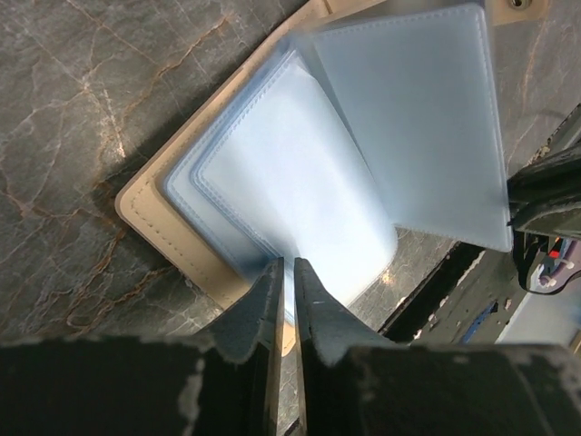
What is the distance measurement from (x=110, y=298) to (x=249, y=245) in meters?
0.046

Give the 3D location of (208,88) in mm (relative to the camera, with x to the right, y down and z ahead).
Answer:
(-26, -40, 123)

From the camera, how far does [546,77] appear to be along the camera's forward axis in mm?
309

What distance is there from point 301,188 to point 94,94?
7.2 centimetres

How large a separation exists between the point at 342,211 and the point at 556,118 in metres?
0.298

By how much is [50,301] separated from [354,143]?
116mm

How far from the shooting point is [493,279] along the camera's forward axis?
322 millimetres

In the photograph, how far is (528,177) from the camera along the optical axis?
129mm

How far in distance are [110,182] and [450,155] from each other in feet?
0.357

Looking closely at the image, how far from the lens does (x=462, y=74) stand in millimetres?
114

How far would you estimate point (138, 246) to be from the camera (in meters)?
0.119

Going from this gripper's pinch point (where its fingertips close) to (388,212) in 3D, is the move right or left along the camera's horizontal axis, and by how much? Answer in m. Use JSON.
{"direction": "right", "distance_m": 0.046}

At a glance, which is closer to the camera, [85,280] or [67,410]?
[67,410]

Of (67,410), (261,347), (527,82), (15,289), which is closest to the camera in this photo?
(67,410)

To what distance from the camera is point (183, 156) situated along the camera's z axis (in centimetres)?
11.5

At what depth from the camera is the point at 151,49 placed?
0.358 ft

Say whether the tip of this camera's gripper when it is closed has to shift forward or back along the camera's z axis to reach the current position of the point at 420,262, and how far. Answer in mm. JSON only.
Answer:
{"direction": "forward", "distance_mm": 88}

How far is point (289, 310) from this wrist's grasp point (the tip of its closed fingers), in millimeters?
19

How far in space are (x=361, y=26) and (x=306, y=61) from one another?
0.074ft

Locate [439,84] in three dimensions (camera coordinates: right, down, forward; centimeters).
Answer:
(4.6, -4.1, 12.0)

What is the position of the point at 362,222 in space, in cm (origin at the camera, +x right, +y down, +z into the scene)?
(3.1, 0.2, 17.0)

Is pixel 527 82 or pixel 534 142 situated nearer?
pixel 527 82

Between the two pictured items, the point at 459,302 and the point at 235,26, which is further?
the point at 459,302

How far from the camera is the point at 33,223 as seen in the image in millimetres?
100

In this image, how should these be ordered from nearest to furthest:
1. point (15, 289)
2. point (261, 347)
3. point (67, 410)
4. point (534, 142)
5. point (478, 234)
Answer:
point (67, 410), point (261, 347), point (15, 289), point (478, 234), point (534, 142)

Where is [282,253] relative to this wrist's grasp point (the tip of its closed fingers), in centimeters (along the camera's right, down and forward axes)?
(-0.2, -0.6, -0.3)

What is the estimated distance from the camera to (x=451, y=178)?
0.463 ft
